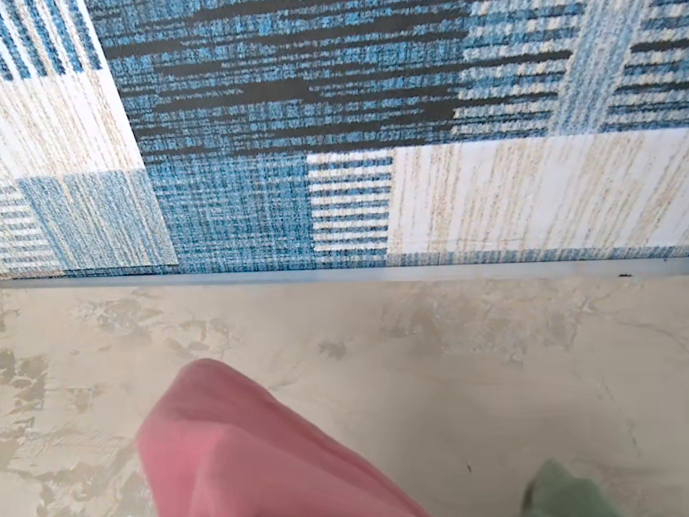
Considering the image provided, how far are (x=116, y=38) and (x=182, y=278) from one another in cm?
21.6

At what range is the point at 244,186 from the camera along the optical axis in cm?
43.9

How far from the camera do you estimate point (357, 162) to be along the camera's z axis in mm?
430

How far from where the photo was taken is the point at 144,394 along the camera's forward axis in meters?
0.39

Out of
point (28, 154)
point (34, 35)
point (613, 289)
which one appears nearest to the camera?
point (34, 35)

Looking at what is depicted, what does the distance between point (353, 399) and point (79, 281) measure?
0.31 m

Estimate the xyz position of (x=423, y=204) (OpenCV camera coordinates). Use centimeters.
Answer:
(6.4, -4.2, 46.1)

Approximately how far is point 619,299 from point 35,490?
1.611 ft

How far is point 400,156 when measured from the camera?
427 mm

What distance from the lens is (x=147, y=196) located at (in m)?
0.44

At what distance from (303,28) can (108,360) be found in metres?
0.30

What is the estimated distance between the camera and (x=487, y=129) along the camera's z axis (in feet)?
1.36

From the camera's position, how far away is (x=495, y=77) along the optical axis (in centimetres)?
38.7

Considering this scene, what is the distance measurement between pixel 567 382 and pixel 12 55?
47.4cm

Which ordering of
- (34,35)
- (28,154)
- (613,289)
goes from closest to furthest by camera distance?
(34,35), (28,154), (613,289)

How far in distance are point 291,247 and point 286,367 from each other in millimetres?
125

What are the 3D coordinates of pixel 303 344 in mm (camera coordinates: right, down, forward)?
(-37, 70, 425)

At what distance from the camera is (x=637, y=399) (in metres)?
0.40

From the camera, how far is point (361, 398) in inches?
15.47

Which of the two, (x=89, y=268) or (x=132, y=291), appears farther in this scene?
(x=89, y=268)

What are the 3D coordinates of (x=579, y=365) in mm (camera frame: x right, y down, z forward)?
(173, 79, 413)

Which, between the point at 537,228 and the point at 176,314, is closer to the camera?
the point at 176,314

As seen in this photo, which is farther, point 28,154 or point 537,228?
point 537,228
